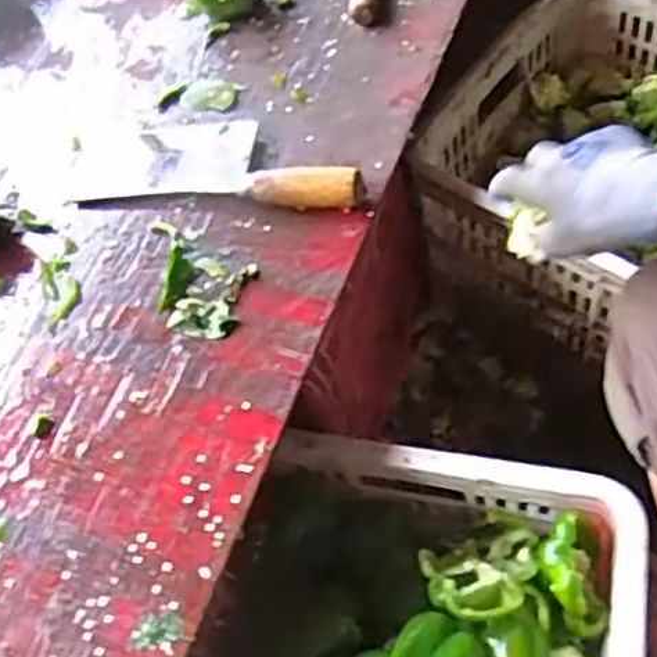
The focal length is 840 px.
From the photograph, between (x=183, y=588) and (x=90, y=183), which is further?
(x=90, y=183)

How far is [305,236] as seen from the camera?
0.657m

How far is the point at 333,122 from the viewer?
0.723 meters

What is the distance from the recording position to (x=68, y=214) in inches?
28.22

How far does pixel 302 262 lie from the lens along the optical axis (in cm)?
64.2

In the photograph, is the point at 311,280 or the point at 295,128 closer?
the point at 311,280

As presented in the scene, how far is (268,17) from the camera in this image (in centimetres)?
80.8

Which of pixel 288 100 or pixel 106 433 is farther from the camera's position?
pixel 288 100

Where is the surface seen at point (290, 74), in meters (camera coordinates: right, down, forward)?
(-0.034, -0.233, 0.764)

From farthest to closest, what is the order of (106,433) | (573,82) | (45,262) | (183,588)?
1. (573,82)
2. (45,262)
3. (106,433)
4. (183,588)

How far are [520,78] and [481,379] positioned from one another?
1.120ft

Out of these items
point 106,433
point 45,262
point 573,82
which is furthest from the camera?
point 573,82

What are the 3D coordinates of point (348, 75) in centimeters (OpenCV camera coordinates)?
(1.9, -22.9, 74.9)

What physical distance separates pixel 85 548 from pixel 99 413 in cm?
9.7

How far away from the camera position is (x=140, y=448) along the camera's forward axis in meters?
0.598

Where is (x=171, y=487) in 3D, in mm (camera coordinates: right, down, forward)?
(-103, 105, 579)

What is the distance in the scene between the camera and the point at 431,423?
0.974m

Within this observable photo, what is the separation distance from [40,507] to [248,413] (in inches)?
5.80

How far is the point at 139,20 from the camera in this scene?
828mm

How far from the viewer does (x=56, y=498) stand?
0.587m

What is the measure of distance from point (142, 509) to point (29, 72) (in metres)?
0.458

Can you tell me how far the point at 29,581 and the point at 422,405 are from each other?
507mm

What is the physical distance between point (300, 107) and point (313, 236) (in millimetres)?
149
